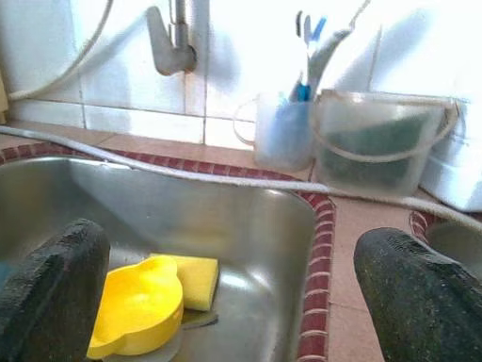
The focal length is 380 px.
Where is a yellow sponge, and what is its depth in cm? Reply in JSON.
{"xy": [197, 280], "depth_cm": 46.6}
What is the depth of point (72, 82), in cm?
54.9
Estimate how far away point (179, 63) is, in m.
0.429
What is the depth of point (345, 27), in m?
0.341
